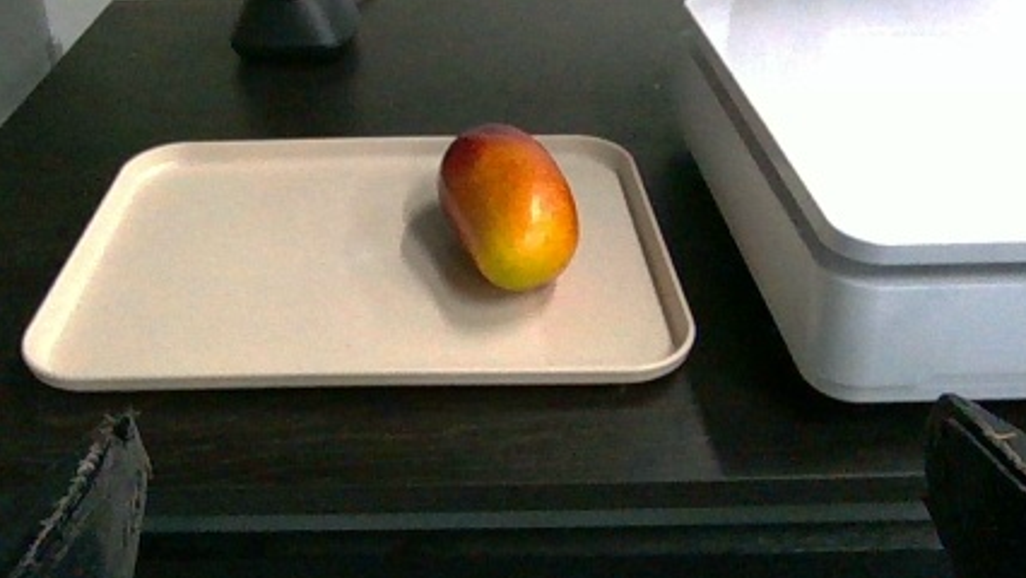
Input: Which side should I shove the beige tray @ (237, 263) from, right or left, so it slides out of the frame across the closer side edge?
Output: right
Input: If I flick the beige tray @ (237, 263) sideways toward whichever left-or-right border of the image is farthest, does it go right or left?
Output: right
